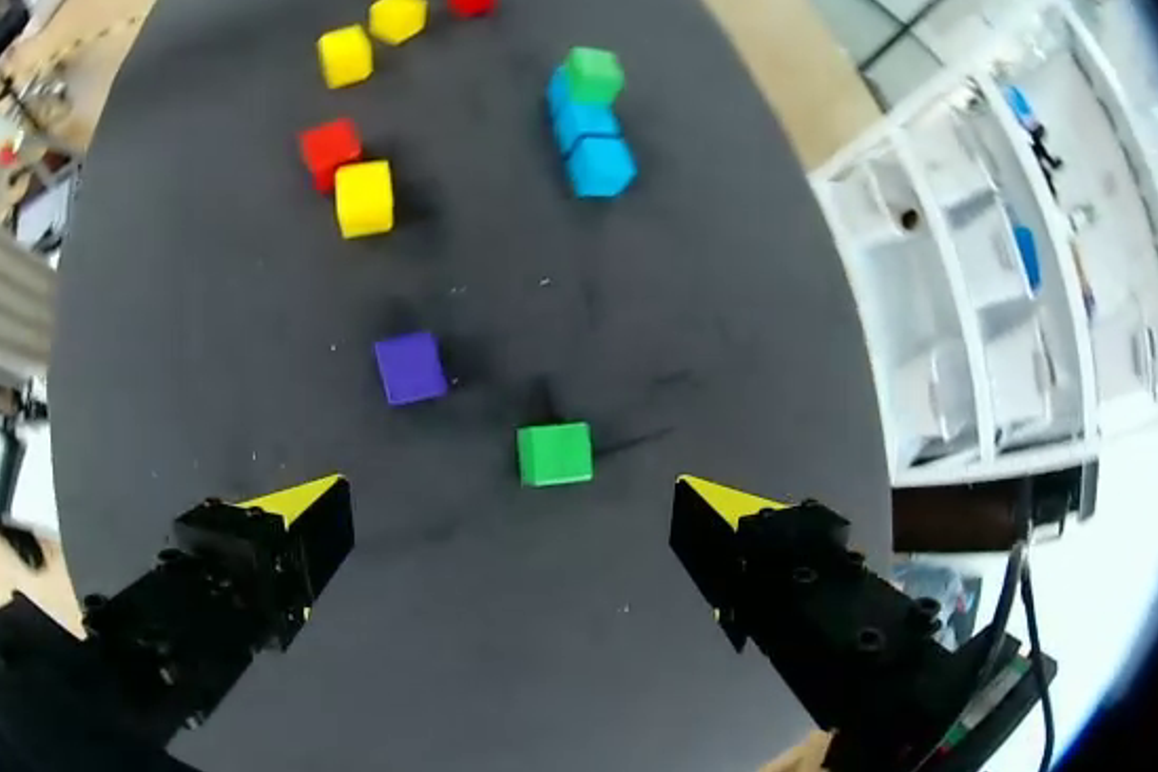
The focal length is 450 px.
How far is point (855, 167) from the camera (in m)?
1.21
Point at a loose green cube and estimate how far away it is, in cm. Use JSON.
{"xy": [553, 452], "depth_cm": 21.7}
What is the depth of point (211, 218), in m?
0.23
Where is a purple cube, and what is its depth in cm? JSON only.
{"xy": [406, 370], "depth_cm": 20.8}
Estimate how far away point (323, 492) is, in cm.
9.3
